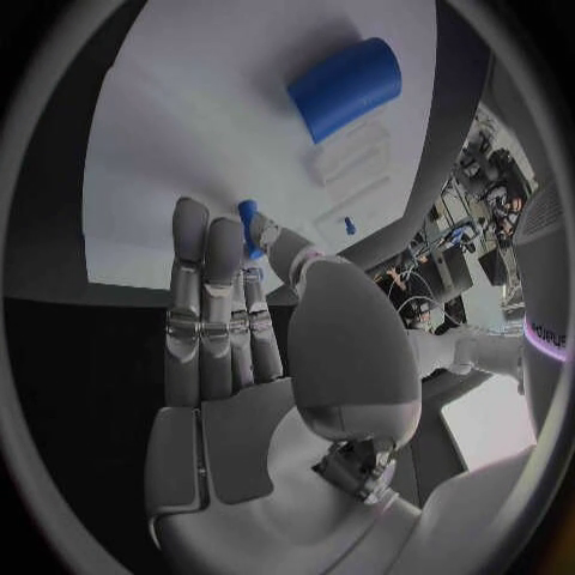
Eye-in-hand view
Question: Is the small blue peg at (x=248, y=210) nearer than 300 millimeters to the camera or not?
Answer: yep

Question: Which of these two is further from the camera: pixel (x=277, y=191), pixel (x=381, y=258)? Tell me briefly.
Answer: Looks like pixel (x=381, y=258).

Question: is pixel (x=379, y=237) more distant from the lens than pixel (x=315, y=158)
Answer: yep

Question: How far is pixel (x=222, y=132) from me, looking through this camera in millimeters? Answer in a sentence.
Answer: It's roughly 78 millimeters from the lens.

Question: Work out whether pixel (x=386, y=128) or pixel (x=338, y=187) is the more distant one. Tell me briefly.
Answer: pixel (x=338, y=187)

